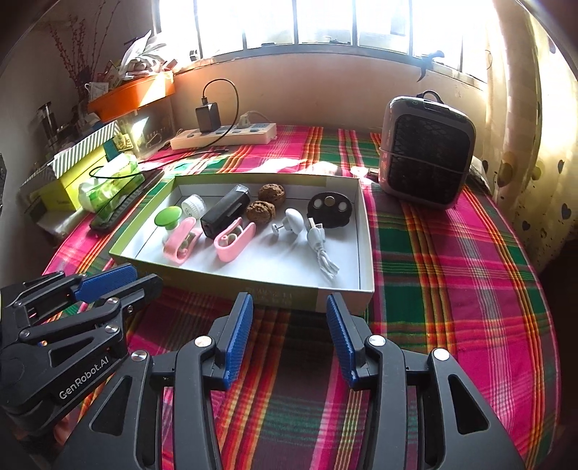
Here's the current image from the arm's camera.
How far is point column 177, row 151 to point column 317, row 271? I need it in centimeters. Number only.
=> 45.3
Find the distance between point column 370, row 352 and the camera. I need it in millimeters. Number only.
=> 73
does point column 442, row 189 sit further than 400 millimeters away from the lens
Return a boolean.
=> False
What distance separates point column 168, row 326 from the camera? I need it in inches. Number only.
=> 6.2
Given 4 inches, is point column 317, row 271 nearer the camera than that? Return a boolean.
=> False
